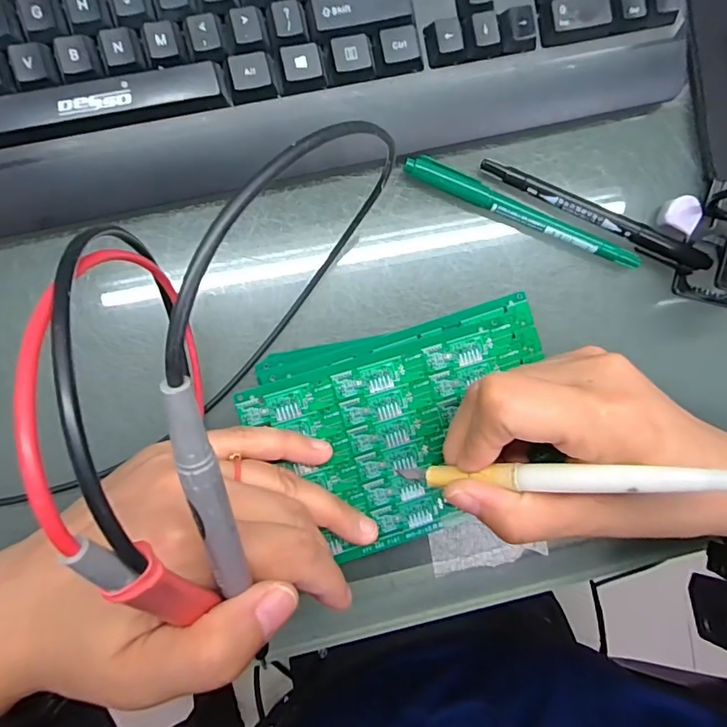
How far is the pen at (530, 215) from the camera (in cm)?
27.1
